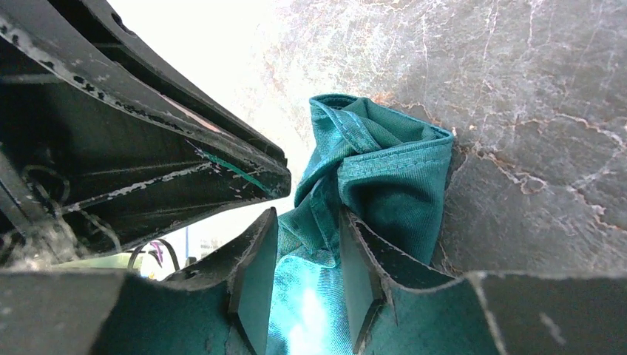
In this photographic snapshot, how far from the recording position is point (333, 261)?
15.2 centimetres

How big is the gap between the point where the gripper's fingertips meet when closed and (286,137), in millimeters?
113

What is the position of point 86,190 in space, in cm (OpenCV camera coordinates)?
(-7.1, 0.4, 10.0)

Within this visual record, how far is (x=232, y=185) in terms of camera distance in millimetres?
123

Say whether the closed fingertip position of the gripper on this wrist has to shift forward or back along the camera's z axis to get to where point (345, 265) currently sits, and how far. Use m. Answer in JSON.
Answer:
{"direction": "back", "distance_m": 0.028}

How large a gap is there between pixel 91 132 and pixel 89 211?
0.030m

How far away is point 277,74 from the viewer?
0.290 m

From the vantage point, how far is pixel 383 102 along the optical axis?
0.156m

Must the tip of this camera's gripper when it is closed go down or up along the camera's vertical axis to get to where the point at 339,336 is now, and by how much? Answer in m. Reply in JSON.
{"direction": "down", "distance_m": 0.057}

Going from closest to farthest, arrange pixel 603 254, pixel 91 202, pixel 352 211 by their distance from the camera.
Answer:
pixel 603 254
pixel 91 202
pixel 352 211

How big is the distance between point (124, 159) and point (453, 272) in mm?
116

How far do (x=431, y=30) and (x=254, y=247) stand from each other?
0.380ft

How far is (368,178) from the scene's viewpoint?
11.1 centimetres

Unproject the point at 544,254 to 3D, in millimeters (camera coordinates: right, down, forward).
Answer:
(64, 21, 87)

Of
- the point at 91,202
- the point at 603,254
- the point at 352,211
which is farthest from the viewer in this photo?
the point at 352,211

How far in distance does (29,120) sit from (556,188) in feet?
0.473

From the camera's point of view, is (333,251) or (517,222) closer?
(517,222)

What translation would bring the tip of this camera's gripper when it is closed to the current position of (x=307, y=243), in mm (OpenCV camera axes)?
(-1, 14, 2)

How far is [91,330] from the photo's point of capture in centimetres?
3.0

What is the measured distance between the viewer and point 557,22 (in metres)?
0.094

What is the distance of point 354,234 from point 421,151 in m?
0.035

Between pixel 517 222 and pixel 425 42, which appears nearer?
pixel 517 222

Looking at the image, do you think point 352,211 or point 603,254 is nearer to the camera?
point 603,254

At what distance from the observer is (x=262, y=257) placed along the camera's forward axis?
0.099m

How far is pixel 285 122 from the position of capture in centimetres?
25.7

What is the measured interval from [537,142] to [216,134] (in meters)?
0.100

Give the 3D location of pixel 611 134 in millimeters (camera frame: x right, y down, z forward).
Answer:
(75, -11, 79)
